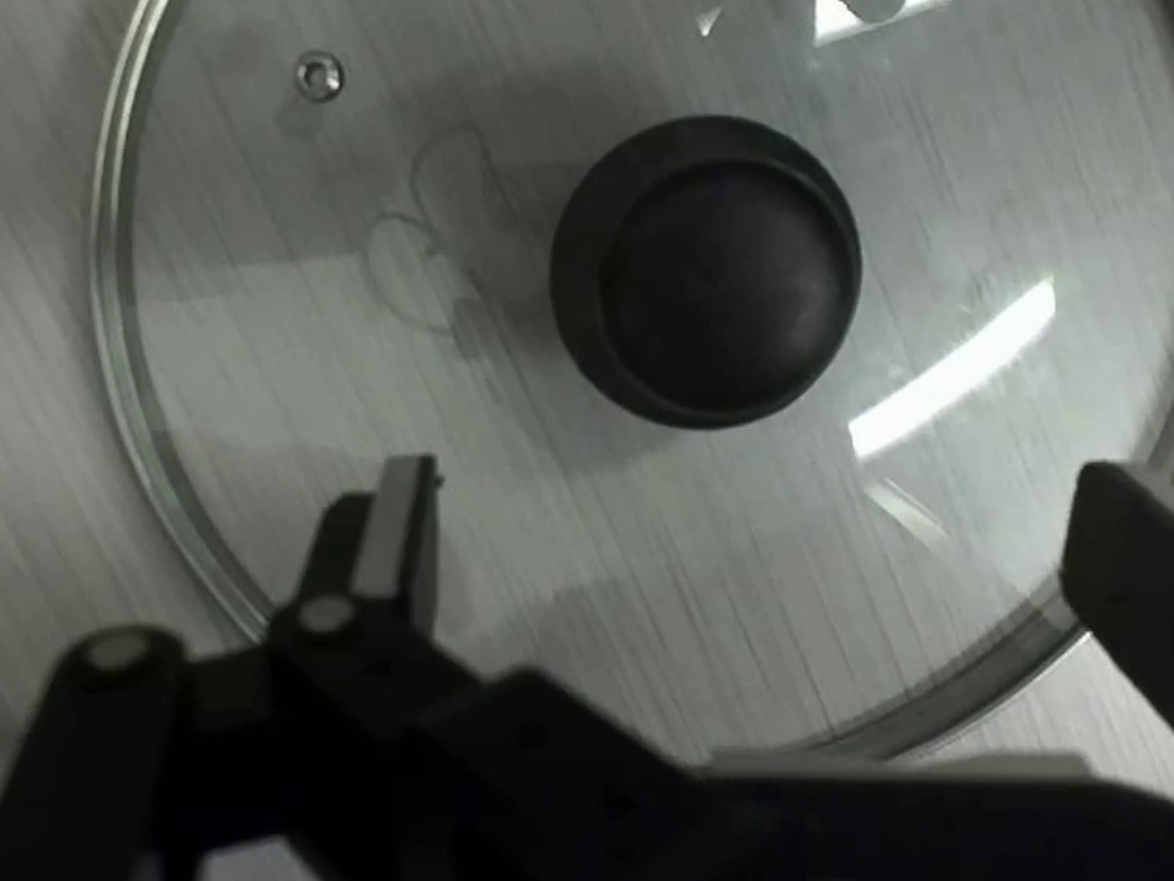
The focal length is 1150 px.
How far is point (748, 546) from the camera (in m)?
0.265
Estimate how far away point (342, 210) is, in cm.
25.3
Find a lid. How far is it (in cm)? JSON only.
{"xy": [679, 176], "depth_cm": 19.8}
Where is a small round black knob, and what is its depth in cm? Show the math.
Position in the image: (707, 268)
Edges: (551, 272), (861, 272)
Span in pixels = 861 - 551 = 310 px
Real span ~ 5.5 cm
Depth = focal length * real span / span in pixels = 1150 * 5.5 / 310 = 20.4 cm
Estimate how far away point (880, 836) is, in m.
0.090
